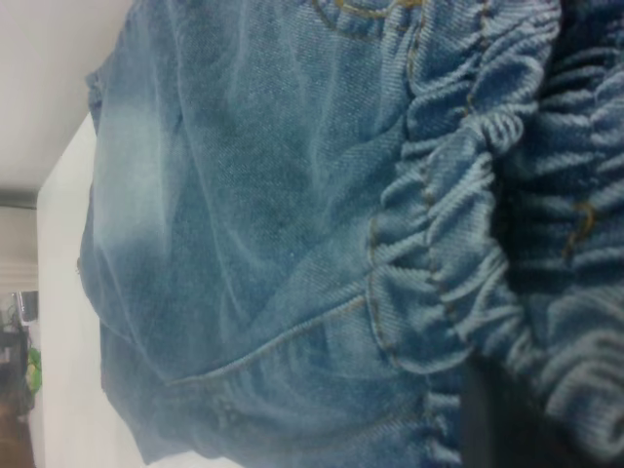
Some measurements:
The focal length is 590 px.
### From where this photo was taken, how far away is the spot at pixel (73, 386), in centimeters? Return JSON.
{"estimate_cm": 68.0}

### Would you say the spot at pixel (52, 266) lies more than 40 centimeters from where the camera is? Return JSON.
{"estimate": true}

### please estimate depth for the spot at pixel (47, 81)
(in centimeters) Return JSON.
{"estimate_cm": 64.6}

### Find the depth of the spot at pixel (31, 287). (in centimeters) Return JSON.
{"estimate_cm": 106.2}

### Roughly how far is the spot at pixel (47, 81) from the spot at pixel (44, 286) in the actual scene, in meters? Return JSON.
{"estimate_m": 0.340}

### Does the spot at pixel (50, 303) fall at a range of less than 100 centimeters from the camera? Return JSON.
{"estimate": true}

